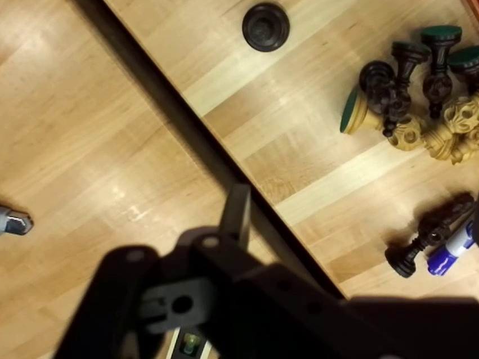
<question>Would a 0.02 meters slot accommodate the dark pawn widthwise? Answer yes or no.</question>
<answer>No</answer>
<question>In the actual world, the marker at pixel x=457, y=243 is how far from the dark pawn at pixel x=265, y=27? Use a full sentence.</question>
<answer>The dark pawn lies at a distance from the marker of about 0.240 meters.</answer>
